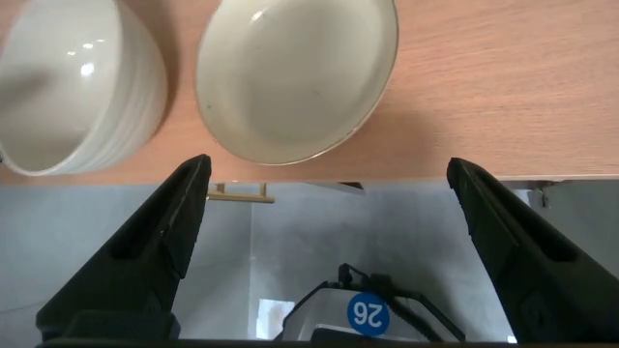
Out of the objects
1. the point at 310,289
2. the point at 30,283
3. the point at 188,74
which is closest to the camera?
the point at 188,74

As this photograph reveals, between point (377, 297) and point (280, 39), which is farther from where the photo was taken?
point (377, 297)

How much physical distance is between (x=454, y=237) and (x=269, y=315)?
0.632 m

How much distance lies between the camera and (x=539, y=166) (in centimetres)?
17.5

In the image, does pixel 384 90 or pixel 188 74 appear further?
pixel 188 74

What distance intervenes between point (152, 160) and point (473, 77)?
268 millimetres

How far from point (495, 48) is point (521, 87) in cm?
3.0

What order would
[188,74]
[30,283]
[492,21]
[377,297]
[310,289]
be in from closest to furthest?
[492,21], [188,74], [30,283], [377,297], [310,289]

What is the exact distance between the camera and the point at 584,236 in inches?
18.28

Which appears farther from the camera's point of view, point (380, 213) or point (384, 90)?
point (380, 213)

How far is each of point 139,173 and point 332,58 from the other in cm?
20.2

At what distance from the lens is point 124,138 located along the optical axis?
9.48 inches

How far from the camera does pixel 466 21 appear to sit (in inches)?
8.10

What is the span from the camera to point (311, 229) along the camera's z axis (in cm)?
101.8

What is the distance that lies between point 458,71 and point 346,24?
0.090 m

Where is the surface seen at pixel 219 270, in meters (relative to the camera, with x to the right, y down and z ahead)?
(-0.267, 0.287, 0.936)

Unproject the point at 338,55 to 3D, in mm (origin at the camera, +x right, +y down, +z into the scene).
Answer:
(22, -89, 236)

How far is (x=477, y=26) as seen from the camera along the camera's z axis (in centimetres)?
20.3

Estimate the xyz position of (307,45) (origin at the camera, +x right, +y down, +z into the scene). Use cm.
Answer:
(-0.2, -10.1, 24.8)

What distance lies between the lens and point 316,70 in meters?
0.241

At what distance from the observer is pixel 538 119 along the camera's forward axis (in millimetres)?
180

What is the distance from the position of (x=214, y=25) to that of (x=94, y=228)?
1.685 feet

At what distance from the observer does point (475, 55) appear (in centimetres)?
20.0
